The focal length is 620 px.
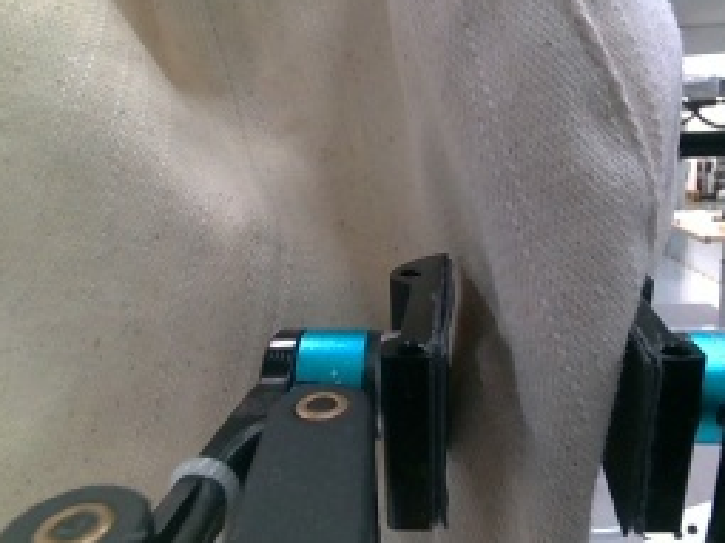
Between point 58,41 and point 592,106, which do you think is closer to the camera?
point 592,106

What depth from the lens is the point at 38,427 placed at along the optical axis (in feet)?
0.47

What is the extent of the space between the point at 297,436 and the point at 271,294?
0.268 ft

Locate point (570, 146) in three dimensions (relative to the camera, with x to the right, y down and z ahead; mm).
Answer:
(28, -17, 80)

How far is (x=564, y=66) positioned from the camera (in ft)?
0.26

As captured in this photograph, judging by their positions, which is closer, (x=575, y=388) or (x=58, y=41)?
(x=575, y=388)

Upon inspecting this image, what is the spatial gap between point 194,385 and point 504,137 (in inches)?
3.74

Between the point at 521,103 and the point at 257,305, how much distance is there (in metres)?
0.09

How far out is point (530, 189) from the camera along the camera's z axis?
83 mm

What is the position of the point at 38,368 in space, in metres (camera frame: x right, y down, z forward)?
(-0.070, 0.021, 0.147)

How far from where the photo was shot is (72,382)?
145 millimetres

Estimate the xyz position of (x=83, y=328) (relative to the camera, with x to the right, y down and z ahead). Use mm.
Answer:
(-60, 13, 146)

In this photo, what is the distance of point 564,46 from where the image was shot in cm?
7.9

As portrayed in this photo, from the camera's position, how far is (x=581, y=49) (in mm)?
78

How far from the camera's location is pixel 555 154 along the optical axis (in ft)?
0.26

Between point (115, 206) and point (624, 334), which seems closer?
point (624, 334)

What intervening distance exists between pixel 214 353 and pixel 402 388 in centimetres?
7.6

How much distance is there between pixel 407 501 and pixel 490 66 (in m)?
0.06

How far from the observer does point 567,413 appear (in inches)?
3.24

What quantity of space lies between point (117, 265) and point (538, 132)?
0.10 m

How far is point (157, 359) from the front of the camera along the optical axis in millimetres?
145
